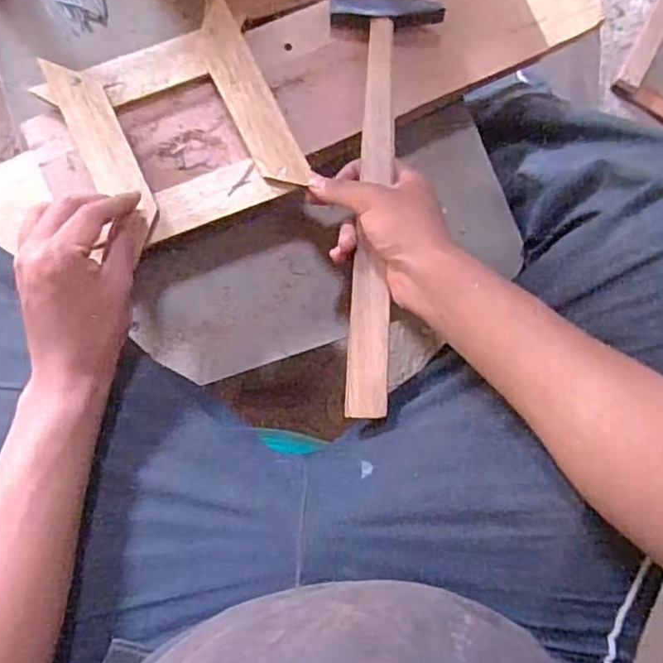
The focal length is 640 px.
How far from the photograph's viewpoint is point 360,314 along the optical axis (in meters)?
0.467

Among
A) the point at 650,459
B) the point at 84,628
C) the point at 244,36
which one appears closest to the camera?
the point at 650,459

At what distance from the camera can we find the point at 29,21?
527mm

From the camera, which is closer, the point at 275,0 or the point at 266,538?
the point at 266,538

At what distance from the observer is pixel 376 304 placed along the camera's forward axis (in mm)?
465

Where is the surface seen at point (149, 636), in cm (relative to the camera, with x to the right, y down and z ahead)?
(-11.2, 18.8, 39.4)

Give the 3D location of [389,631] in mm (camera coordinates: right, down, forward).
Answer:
(28, 147, 314)

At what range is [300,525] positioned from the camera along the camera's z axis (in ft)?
1.374

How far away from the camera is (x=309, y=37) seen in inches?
20.06

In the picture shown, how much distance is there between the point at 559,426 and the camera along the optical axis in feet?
1.225

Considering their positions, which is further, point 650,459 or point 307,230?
point 307,230

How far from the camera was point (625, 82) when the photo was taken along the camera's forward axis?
3.405 feet

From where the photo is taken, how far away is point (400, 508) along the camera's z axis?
41.5 cm

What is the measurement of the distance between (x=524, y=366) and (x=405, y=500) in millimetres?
117

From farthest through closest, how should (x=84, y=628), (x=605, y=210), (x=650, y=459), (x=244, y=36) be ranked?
(x=244, y=36)
(x=605, y=210)
(x=84, y=628)
(x=650, y=459)

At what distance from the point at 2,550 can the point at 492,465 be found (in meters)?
0.298

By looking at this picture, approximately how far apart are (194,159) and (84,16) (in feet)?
0.565

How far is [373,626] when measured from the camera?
316 mm

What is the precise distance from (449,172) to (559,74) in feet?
1.405

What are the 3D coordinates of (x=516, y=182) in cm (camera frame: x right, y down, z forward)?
(16.3, -13.1, 55.9)

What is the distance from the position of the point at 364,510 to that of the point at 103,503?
0.564 feet

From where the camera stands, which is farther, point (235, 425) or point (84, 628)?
point (235, 425)

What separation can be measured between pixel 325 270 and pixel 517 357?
20.2 centimetres
